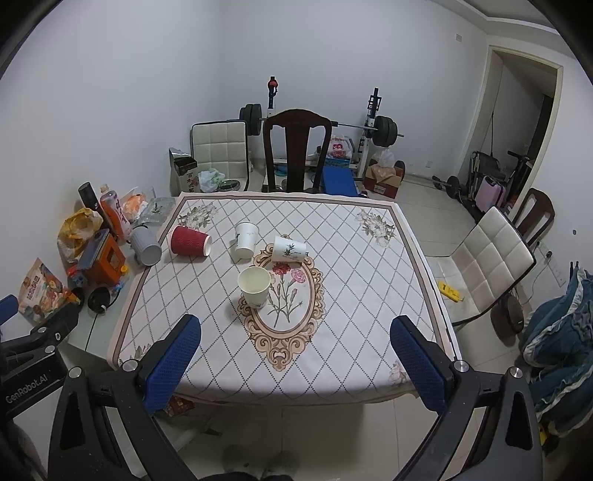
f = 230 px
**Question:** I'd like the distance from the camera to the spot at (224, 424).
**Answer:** The spot at (224, 424) lies at roughly 0.8 m from the camera.

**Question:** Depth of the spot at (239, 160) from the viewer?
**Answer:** The range from the camera to the spot at (239, 160) is 1.5 m.

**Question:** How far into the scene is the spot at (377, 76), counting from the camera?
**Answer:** The camera sees the spot at (377, 76) at a depth of 1.7 m.

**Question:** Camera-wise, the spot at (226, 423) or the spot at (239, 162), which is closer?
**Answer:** From the camera's viewpoint, the closer of the spot at (226, 423) and the spot at (239, 162) is the spot at (226, 423).

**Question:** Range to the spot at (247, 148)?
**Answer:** Judging by eye, the spot at (247, 148) is 1.5 m from the camera.

